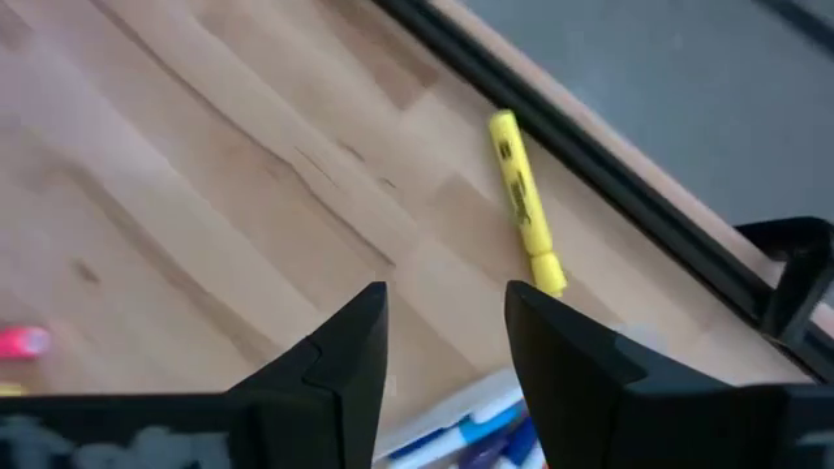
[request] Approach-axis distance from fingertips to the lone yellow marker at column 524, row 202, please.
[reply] about 6.6 inches
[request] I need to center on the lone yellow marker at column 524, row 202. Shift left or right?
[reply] right
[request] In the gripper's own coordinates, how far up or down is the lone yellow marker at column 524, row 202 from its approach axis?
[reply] 0.9 inches down
